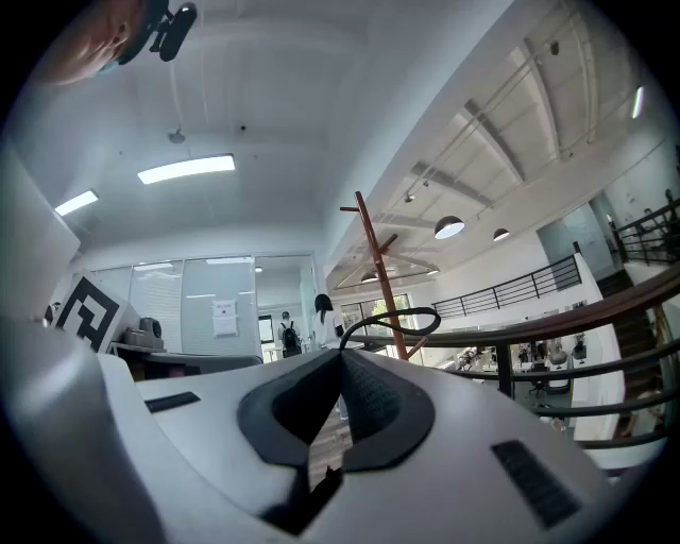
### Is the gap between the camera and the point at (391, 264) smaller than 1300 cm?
yes

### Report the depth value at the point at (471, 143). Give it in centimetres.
205.6 cm

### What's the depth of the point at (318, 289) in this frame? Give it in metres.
2.525 m

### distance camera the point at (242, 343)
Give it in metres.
1.938 m

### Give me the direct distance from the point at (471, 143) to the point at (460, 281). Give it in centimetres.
475.7 cm

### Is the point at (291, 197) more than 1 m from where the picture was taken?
yes

